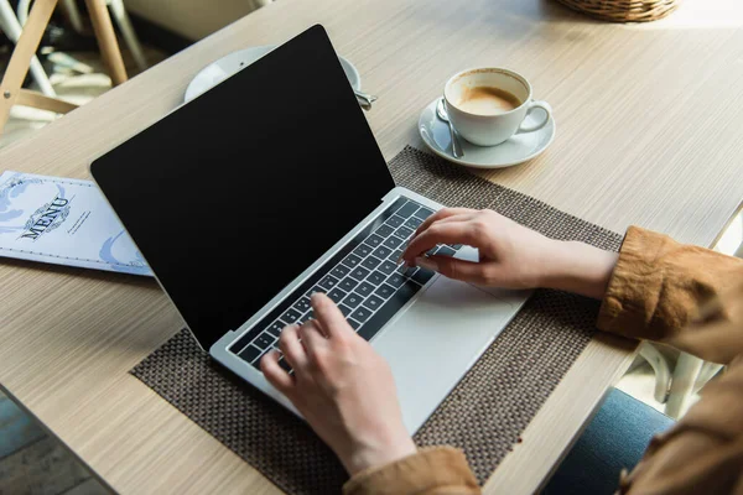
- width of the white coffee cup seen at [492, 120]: 12.0cm
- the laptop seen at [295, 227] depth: 100.1cm
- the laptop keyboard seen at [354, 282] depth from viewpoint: 99.1cm
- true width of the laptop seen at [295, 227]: 26.5cm
